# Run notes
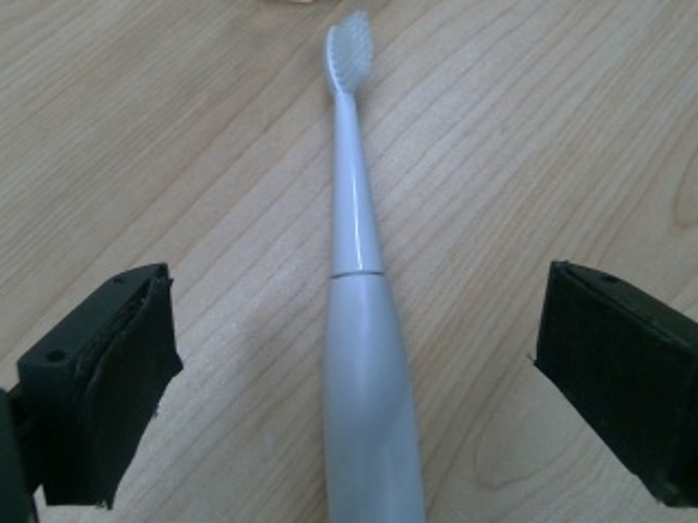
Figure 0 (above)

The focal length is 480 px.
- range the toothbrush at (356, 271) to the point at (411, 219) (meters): 0.031
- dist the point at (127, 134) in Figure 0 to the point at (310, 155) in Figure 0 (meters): 0.064
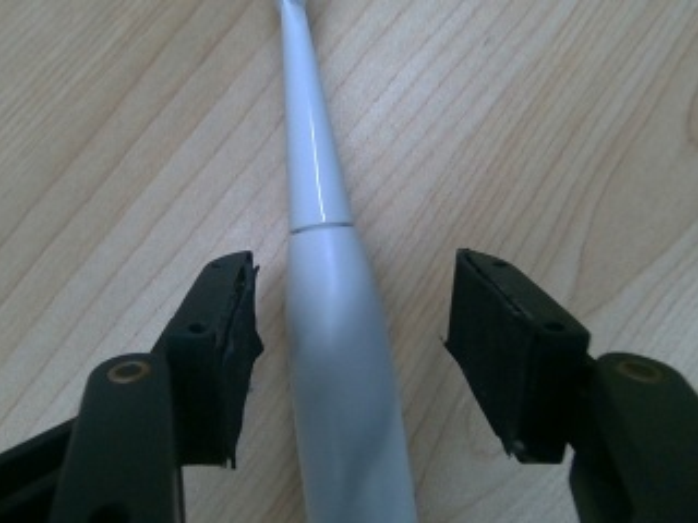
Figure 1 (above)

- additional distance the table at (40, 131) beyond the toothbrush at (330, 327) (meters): 0.041
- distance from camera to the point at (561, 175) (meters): 0.131
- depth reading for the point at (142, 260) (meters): 0.124
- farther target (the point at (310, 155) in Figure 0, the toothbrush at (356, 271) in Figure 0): point at (310, 155) in Figure 0
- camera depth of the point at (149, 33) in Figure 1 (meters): 0.129
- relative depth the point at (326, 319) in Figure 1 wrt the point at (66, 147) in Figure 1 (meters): -0.041
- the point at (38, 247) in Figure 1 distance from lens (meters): 0.123
